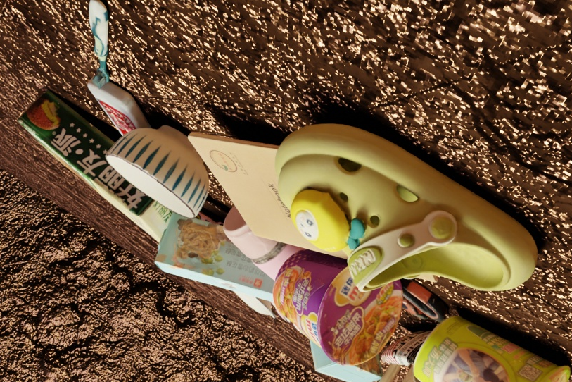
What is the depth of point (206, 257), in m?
0.856
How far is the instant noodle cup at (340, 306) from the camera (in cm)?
66.1
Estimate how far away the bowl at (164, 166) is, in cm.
71.1
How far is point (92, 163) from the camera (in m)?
0.878
